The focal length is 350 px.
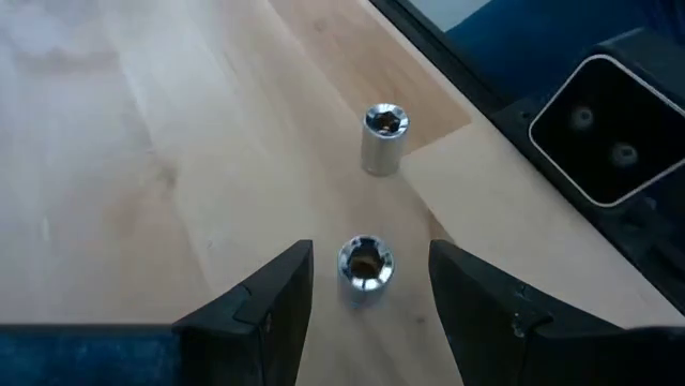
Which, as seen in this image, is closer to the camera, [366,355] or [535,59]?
[366,355]

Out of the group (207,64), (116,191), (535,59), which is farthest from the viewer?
(535,59)

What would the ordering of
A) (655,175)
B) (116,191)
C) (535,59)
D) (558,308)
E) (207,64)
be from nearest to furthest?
(558,308), (655,175), (116,191), (207,64), (535,59)

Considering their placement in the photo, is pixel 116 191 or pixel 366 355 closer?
pixel 366 355

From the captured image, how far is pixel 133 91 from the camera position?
0.17 m

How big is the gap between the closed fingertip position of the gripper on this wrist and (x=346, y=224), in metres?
0.03

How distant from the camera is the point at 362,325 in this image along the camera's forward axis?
118 mm

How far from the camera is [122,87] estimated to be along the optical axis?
0.553 feet

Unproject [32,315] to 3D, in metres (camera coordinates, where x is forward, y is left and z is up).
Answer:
(0.117, 0.106, -0.041)

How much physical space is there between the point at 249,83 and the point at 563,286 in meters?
0.16

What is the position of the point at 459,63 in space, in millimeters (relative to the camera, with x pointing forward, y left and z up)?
(179, -60, 69)

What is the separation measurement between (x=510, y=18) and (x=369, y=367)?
45.2 centimetres

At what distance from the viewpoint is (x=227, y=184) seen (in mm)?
143

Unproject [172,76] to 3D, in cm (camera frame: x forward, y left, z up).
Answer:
(17.3, 8.6, 6.0)

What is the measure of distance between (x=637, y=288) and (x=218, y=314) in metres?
0.14

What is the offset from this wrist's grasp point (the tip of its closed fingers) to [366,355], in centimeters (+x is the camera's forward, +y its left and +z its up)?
(0.4, 0.3, -3.3)

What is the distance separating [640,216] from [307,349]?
0.446 ft

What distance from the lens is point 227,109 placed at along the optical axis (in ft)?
0.53

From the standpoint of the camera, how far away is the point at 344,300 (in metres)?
0.12

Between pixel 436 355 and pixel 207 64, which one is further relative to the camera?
pixel 207 64

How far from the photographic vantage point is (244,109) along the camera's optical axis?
163 mm

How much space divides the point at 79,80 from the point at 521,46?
424 mm

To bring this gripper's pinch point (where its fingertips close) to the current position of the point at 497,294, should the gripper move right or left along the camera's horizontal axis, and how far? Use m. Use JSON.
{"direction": "right", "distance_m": 0.021}

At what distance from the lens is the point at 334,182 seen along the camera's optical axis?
0.474ft

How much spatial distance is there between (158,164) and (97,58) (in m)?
0.08

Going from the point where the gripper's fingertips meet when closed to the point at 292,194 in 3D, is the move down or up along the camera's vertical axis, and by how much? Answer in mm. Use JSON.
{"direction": "up", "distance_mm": 20}

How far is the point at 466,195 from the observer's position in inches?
5.62
